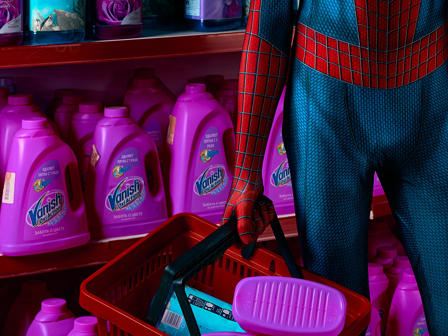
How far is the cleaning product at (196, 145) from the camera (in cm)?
242.0
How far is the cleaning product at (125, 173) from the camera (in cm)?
236.0
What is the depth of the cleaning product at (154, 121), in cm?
249.0
